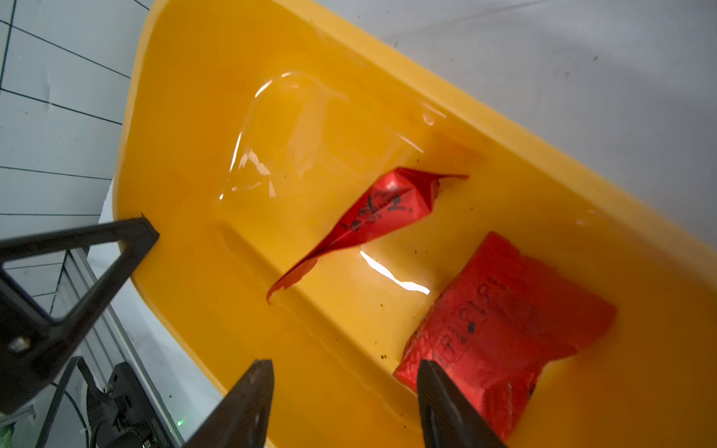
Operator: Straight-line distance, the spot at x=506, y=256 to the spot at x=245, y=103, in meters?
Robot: roughly 0.17 m
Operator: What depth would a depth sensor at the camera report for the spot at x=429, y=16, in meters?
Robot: The spot at x=429, y=16 sits about 0.17 m away.
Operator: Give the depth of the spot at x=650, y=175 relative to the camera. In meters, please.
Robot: Maybe 0.13 m.
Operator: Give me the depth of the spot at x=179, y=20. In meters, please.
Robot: Estimated at 0.11 m.
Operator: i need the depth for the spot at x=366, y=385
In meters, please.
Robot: Looks like 0.17 m.
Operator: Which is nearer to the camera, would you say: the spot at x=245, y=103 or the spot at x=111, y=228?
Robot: That's the spot at x=111, y=228.
